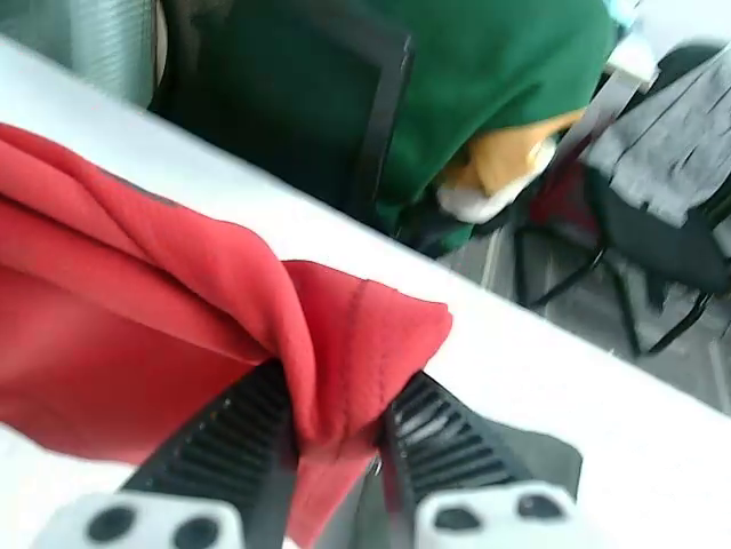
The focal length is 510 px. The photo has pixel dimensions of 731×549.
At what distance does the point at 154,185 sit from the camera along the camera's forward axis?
0.53 meters

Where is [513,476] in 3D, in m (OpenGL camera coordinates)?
(0.023, -0.034, -0.087)

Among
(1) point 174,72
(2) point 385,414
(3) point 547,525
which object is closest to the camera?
(3) point 547,525

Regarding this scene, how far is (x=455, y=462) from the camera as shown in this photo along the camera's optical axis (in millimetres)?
91

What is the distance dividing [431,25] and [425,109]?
94mm

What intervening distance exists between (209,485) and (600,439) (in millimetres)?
522

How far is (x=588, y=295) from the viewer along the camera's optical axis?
181.2cm

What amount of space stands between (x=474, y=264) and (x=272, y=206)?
1.18m

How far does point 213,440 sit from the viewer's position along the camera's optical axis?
0.09 meters

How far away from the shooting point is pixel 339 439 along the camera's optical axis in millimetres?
113

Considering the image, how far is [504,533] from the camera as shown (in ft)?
0.23

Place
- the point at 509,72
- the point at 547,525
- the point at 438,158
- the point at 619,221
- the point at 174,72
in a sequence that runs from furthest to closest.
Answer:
the point at 619,221, the point at 174,72, the point at 438,158, the point at 509,72, the point at 547,525

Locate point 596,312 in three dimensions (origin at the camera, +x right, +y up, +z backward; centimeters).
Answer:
(75.4, -13.0, -177.3)

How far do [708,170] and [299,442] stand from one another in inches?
70.03

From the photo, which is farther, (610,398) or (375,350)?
(610,398)

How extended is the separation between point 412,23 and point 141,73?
0.94 m

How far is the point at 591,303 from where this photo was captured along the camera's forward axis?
178.9 cm

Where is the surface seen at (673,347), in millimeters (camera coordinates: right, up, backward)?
(1045, -254, -1826)

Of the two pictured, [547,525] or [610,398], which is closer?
[547,525]

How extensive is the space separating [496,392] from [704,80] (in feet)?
4.37

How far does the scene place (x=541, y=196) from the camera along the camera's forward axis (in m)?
1.80

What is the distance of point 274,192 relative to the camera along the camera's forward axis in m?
0.59

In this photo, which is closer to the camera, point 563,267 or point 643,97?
point 643,97
